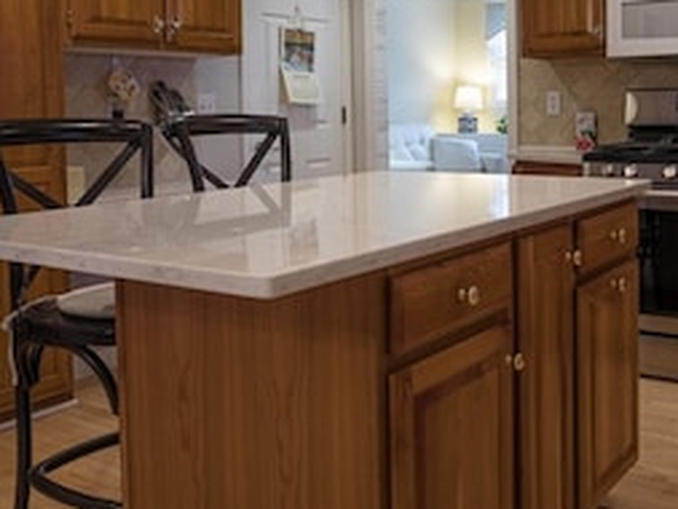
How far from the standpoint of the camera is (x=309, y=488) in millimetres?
1416

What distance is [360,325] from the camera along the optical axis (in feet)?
4.44

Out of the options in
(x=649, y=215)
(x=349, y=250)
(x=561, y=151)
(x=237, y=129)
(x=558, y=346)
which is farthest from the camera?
(x=561, y=151)

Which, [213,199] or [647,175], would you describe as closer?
[213,199]

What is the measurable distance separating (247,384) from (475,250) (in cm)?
48

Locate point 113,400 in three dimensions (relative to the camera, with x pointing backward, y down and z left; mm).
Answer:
(-1796, 279, 440)

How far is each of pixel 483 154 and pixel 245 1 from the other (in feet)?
13.4

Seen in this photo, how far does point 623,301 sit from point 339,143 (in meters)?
3.07

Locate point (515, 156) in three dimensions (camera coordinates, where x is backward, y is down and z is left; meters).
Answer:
(-4.32, -0.52, -0.94)

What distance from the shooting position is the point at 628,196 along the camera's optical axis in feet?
7.24

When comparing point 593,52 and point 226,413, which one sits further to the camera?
point 593,52

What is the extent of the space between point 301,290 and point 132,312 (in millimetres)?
511

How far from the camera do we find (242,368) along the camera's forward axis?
57.2 inches

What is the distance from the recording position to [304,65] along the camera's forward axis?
15.7 ft

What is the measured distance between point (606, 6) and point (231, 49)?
178cm

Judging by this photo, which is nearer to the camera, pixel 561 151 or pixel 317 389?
pixel 317 389

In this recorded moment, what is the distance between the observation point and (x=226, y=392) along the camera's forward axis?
1488 millimetres

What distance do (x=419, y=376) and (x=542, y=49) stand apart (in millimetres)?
2972

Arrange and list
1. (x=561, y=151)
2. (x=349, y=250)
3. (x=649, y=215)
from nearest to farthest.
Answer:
(x=349, y=250), (x=649, y=215), (x=561, y=151)

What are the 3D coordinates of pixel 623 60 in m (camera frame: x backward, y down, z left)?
(-4.04, -0.98, -1.44)

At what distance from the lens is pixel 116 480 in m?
2.78

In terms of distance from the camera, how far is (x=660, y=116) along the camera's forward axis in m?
3.88

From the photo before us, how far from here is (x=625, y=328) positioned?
2277 millimetres
